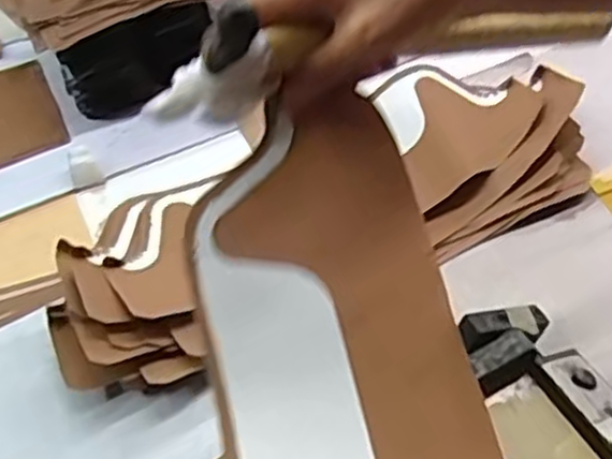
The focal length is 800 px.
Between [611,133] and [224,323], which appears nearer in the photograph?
[224,323]

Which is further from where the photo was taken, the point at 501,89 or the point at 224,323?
the point at 501,89

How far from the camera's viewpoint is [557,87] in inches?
26.88

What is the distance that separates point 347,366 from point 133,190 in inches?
15.76

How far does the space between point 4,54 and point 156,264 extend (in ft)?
1.379

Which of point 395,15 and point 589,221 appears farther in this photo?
point 589,221

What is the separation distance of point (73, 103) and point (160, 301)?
322 millimetres

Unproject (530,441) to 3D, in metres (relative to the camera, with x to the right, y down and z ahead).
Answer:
(0.118, 0.111, 0.418)

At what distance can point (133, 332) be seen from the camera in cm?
56.3

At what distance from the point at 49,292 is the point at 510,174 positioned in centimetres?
39.3

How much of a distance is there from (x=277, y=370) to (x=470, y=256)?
29.5 cm

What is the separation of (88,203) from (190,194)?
0.125 metres

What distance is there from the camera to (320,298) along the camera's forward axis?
0.411 meters

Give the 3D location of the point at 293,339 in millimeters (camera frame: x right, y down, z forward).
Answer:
(-6, 55, 404)

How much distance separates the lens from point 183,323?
572mm

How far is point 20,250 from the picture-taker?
71.0 centimetres

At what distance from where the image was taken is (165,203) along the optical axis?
653 mm

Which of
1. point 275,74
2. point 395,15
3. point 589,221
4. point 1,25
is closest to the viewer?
point 395,15

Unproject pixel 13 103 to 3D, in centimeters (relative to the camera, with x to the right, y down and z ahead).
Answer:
(-30.4, -13.2, 84.3)

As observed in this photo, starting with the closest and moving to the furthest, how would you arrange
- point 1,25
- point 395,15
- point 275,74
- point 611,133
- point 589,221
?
point 395,15, point 275,74, point 589,221, point 611,133, point 1,25

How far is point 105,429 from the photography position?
56.8 cm

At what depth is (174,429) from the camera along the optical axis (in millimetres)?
559

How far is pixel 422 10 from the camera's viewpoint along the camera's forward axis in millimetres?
387
